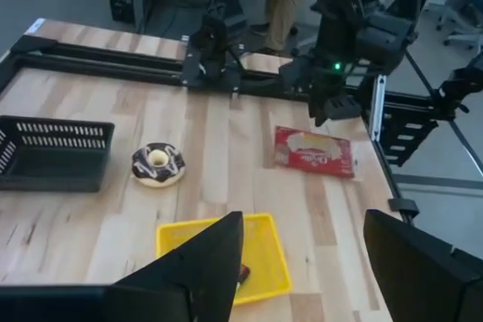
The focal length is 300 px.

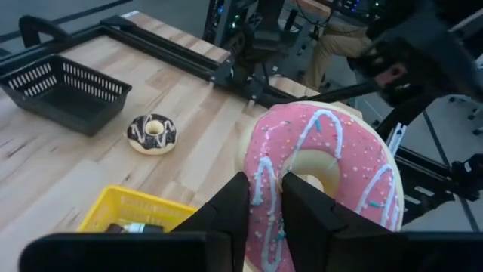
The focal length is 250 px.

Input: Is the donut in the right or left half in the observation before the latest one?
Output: Left
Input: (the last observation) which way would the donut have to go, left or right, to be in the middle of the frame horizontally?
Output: Right
